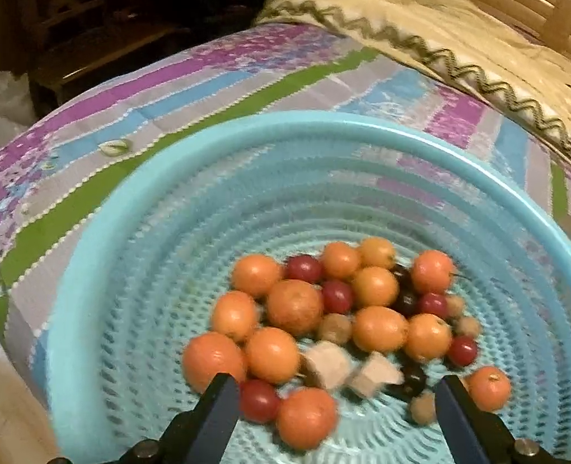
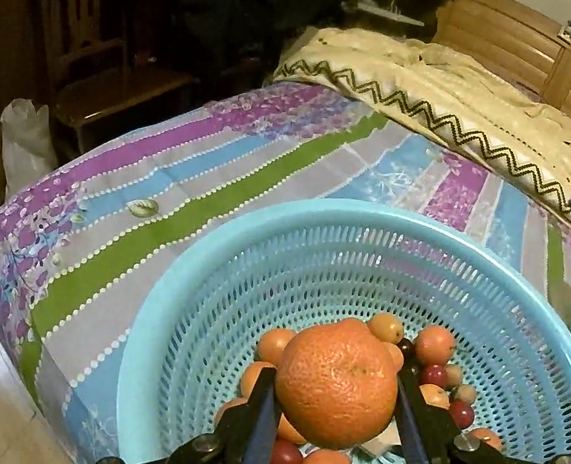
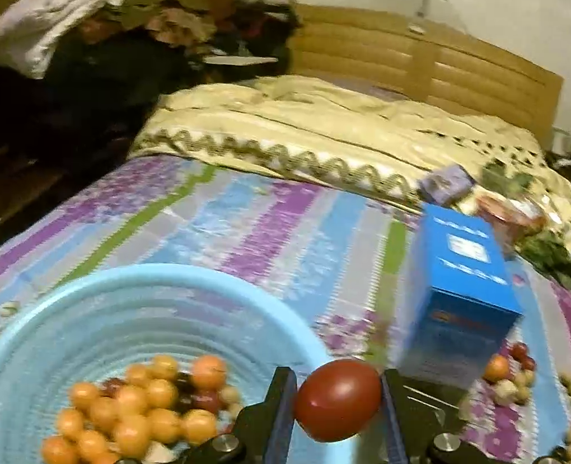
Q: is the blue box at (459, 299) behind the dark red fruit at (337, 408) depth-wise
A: Yes.
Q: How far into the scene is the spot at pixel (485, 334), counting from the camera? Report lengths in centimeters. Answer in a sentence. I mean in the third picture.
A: The spot at pixel (485, 334) sits 23.2 cm from the camera.
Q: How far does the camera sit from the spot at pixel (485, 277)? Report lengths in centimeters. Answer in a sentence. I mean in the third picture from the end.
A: The spot at pixel (485, 277) sits 26.8 cm from the camera.
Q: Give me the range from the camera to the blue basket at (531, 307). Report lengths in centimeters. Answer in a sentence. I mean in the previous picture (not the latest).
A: The depth of the blue basket at (531, 307) is 24.8 cm.
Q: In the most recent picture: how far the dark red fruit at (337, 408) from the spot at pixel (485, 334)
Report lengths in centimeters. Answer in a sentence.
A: Measured point to point, the dark red fruit at (337, 408) and the spot at pixel (485, 334) are 19.9 cm apart.
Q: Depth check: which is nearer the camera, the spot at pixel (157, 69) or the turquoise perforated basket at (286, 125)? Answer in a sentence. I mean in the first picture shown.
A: Of the spot at pixel (157, 69) and the turquoise perforated basket at (286, 125), the lower depth value goes to the turquoise perforated basket at (286, 125).
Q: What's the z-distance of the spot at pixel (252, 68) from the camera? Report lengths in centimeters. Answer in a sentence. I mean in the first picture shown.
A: The depth of the spot at pixel (252, 68) is 53.8 cm.
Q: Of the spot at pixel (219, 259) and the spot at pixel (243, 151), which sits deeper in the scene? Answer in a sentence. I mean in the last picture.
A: Depth comparison of the spot at pixel (219, 259) and the spot at pixel (243, 151): the farther is the spot at pixel (243, 151).
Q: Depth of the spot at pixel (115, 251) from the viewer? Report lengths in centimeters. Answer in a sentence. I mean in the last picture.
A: The distance from the camera to the spot at pixel (115, 251) is 53.7 cm.
